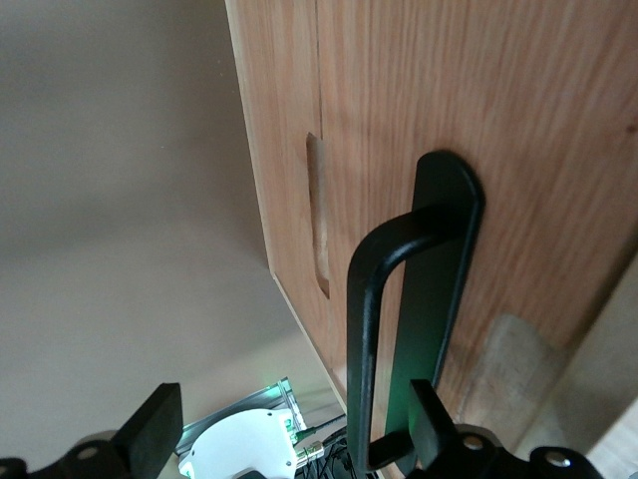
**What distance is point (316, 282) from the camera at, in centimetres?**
Seen from the camera, point (316, 282) lies at a depth of 29.7 centimetres.

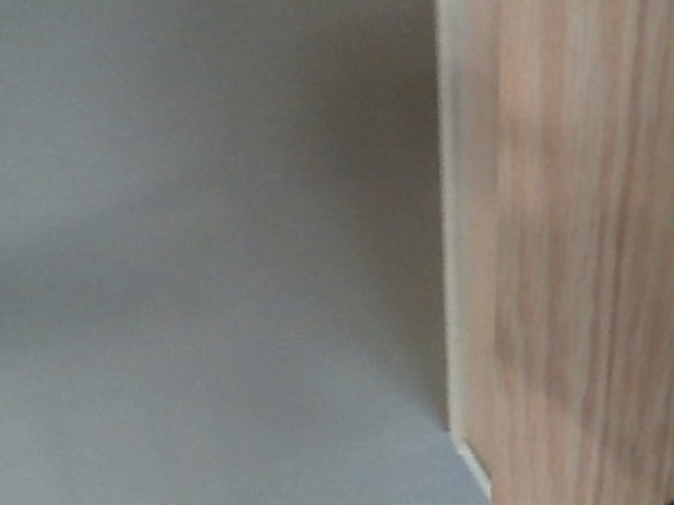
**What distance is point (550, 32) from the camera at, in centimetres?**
Seen from the camera, point (550, 32) lies at a depth of 17.2 centimetres.

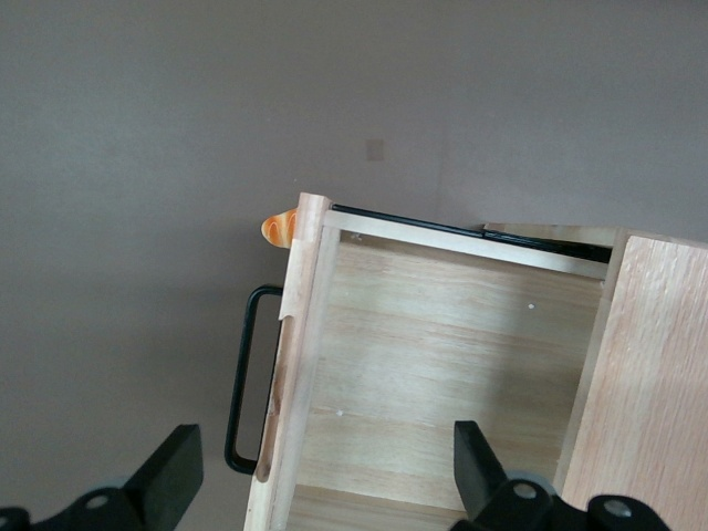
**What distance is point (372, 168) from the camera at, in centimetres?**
Seen from the camera, point (372, 168) lies at a depth of 60.2 centimetres.

